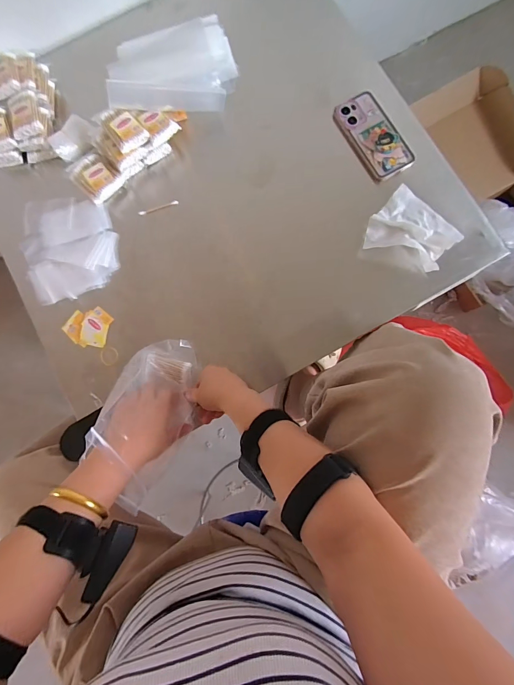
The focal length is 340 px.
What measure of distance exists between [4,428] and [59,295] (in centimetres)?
74.2

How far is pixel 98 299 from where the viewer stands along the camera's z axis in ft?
1.94

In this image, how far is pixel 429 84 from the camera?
44.05 inches

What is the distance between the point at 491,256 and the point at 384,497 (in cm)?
48.3

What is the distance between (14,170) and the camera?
2.091ft

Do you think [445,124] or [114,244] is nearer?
[114,244]

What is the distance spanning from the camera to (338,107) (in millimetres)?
611

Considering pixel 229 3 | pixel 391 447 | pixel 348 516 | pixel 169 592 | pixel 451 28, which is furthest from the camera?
pixel 451 28

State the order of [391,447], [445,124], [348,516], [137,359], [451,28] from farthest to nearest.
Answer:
1. [451,28]
2. [445,124]
3. [137,359]
4. [391,447]
5. [348,516]

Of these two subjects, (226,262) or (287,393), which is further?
(287,393)

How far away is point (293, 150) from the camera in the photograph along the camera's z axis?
0.60m

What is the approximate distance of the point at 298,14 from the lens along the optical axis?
2.288ft

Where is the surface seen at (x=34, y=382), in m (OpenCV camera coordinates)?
(-0.713, 0.128, 1.080)

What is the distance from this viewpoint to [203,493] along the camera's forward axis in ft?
3.16

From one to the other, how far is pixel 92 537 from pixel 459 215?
2.332 feet

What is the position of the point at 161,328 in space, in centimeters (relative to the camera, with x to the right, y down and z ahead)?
(-16.9, -2.4, 59.5)

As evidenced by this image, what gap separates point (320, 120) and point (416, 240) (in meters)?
0.28

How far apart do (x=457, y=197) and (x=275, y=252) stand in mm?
331

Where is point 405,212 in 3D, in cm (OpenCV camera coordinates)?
(25.9, -22.7, 58.8)

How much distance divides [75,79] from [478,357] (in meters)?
1.09

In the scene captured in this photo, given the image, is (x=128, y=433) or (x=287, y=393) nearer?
(x=128, y=433)

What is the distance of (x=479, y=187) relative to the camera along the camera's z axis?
3.205 ft

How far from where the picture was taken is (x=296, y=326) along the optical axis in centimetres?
59.0
